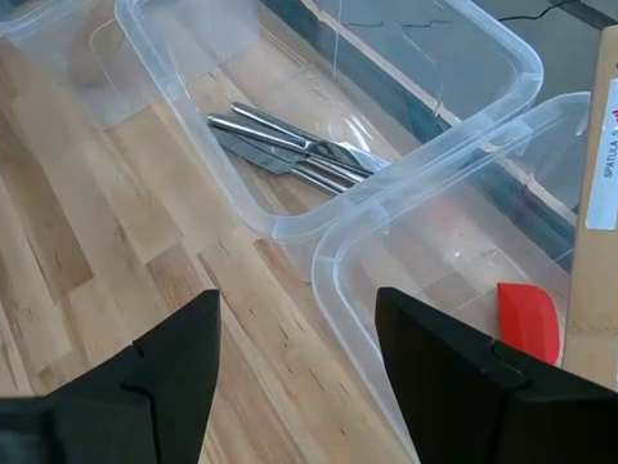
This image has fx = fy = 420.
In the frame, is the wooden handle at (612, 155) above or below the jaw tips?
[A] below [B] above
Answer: B
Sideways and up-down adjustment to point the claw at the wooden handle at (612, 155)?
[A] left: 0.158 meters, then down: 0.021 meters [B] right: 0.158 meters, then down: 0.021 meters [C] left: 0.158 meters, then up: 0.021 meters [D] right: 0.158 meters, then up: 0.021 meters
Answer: D
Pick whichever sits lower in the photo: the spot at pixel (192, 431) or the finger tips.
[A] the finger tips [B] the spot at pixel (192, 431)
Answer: B
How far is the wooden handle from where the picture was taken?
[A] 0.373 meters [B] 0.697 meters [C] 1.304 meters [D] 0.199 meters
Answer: D
